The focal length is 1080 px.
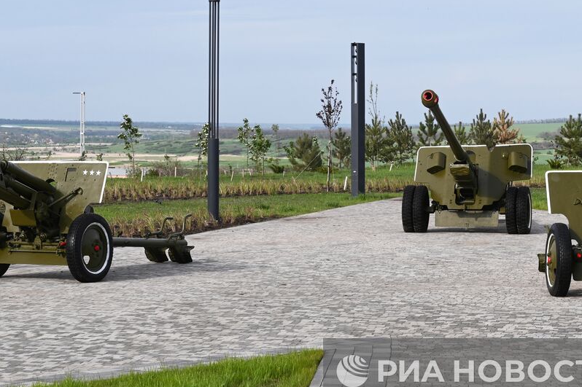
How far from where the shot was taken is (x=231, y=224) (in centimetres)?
2139

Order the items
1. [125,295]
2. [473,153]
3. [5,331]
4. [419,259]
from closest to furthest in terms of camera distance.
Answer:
[5,331] → [125,295] → [419,259] → [473,153]

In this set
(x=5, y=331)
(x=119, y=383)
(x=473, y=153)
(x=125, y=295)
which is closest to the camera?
(x=119, y=383)

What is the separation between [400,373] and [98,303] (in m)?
4.43

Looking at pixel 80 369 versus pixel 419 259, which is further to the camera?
pixel 419 259

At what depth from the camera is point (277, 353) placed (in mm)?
8220

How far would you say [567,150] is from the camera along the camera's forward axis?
52301 mm

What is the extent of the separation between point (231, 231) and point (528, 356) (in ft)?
39.3

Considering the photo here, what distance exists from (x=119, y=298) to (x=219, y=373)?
4291mm

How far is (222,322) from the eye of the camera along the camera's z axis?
9750mm

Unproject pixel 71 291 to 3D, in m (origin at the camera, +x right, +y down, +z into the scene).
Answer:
(-2.40, 1.08, 11.95)

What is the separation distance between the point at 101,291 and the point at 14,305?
1236mm

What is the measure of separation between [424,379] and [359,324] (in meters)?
2.30

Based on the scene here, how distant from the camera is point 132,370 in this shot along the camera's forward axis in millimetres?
7613

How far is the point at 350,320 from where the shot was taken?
9833mm

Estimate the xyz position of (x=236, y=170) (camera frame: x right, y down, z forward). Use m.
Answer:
(-2.40, -1.04, 47.93)

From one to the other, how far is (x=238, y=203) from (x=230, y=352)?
1852 centimetres

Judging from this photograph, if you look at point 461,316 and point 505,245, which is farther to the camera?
point 505,245

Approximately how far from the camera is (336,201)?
1113 inches

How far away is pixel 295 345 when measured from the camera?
28.3 ft

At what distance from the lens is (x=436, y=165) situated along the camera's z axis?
1913 centimetres

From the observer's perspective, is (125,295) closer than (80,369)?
No

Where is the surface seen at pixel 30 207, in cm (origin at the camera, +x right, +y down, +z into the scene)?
(-308, 16, 1292)
